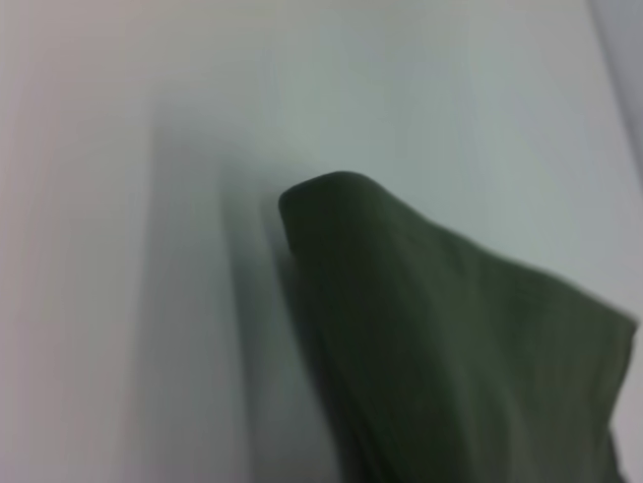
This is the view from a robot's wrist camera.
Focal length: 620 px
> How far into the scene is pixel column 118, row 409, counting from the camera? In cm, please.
About 16.7cm from the camera.
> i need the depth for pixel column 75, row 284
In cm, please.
Around 17.1cm.
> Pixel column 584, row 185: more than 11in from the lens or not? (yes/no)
Yes.
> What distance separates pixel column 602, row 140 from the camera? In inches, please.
The camera is 28.7in from pixel column 602, row 140.
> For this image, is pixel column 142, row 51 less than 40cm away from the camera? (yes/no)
Yes.
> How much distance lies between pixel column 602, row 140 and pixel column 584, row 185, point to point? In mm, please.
About 151mm apart.
